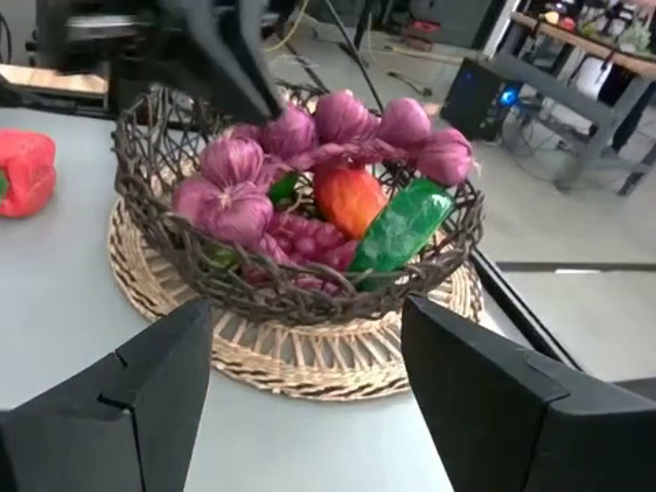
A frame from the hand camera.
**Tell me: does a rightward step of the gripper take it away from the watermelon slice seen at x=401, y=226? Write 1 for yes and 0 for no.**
0

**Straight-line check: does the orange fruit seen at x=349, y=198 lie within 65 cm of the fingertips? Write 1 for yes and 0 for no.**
1

